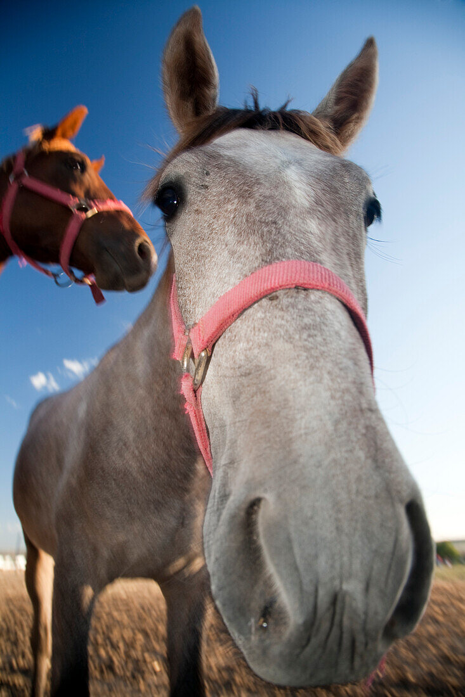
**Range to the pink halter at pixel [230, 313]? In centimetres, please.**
43.7 centimetres

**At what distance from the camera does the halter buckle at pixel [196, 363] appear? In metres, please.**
0.485 metres

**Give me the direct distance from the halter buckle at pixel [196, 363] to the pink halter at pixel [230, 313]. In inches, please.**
3.1 inches

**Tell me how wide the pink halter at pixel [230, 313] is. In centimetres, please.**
21.4 centimetres

